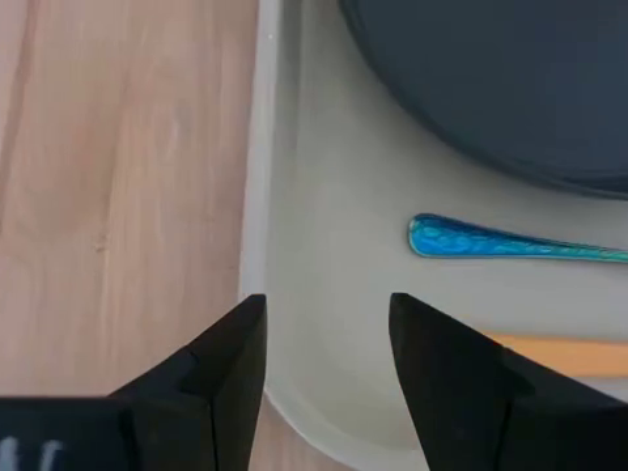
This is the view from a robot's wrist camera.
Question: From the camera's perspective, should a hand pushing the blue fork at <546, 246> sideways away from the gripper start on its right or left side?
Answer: left

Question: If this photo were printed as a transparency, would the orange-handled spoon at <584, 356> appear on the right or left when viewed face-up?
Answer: right

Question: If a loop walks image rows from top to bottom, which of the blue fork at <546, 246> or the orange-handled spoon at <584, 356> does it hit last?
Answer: the orange-handled spoon

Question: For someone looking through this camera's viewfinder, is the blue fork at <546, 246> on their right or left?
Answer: right

